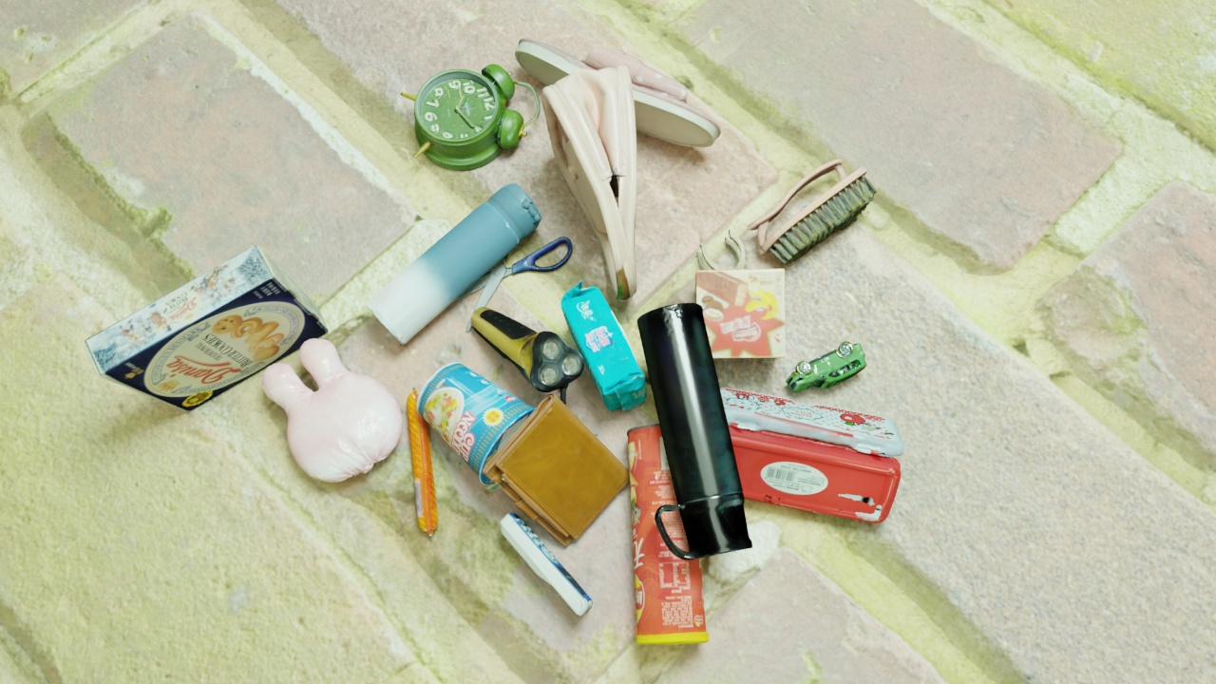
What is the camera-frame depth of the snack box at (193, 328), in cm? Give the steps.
Edge pixels: (114, 381), (290, 282)
Real size parallel to the image plane ~ 20.8 cm
Apparent size = sqrt((290 - 114)**2 + (381 - 282)**2) = 202 px
Focal length ~ 870 px
Distance from the camera = focal length * real size / apparent size = 870 * 20.8 / 202 = 89.6 cm
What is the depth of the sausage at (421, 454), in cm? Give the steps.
Edge pixels: (414, 391), (429, 535)
Real size parallel to the image plane ~ 15.6 cm
Apparent size = sqrt((429 - 414)**2 + (535 - 391)**2) = 145 px
Distance from the camera = focal length * real size / apparent size = 870 * 15.6 / 145 = 93.6 cm
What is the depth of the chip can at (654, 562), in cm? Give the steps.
Edge pixels: (656, 425), (666, 645)
Real size parallel to the image plane ~ 22.3 cm
Apparent size = sqrt((666 - 656)**2 + (645 - 425)**2) = 220 px
Distance from the camera = focal length * real size / apparent size = 870 * 22.3 / 220 = 88.2 cm
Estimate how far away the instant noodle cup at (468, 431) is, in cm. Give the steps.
Edge pixels: (419, 392), (500, 441)
Real size parallel to the image plane ~ 9.9 cm
Apparent size = sqrt((500 - 419)**2 + (441 - 392)**2) = 95 px
Distance from the camera = focal length * real size / apparent size = 870 * 9.9 / 95 = 90.7 cm
